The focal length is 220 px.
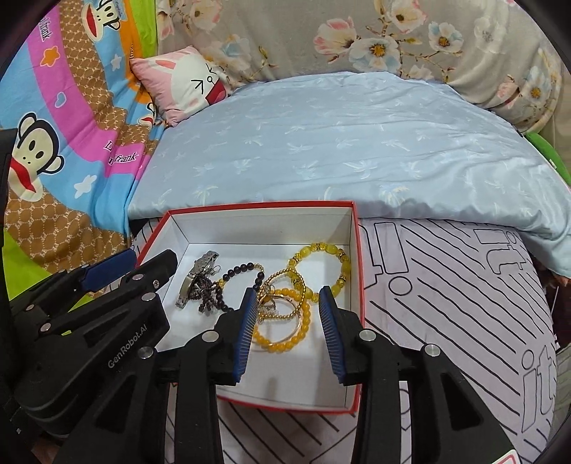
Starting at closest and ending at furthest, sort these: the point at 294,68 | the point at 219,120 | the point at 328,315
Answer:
the point at 328,315 → the point at 219,120 → the point at 294,68

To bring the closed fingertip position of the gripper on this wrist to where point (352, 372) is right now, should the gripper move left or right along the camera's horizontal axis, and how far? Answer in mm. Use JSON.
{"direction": "right", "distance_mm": 21}

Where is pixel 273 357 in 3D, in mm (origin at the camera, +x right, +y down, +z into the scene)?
(-12, 107, 182)

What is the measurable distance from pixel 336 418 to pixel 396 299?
128 millimetres

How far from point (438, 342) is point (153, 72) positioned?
99.8 cm

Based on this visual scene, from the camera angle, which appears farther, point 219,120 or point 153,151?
point 219,120

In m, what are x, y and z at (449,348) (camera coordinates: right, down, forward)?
(0.156, 0.103, 0.150)

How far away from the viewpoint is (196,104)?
2.196ft

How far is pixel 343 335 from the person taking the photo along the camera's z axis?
3.15 inches

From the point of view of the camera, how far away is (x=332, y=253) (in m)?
0.25

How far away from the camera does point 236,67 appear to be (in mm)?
746

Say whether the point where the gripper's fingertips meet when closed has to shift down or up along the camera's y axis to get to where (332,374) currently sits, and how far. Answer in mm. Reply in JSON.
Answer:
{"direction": "down", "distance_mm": 80}

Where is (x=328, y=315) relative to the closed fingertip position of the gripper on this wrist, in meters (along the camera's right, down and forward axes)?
(0.019, -0.001, -0.030)

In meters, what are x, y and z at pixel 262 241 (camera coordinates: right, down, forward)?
(-0.030, 0.001, 0.271)

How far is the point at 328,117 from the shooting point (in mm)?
443

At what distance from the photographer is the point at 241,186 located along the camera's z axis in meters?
0.31

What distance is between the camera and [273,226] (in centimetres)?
24.9

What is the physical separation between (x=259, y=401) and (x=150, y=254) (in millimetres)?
198

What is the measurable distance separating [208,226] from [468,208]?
1.144 ft

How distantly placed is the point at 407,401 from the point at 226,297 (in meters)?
0.21

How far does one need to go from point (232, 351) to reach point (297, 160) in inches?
12.13

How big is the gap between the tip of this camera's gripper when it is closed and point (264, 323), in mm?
92

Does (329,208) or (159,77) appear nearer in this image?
(329,208)

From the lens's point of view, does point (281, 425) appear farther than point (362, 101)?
No

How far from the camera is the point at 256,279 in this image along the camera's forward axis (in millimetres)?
236

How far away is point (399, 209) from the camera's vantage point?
0.812 feet

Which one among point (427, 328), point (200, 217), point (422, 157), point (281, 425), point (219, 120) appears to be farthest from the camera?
point (219, 120)
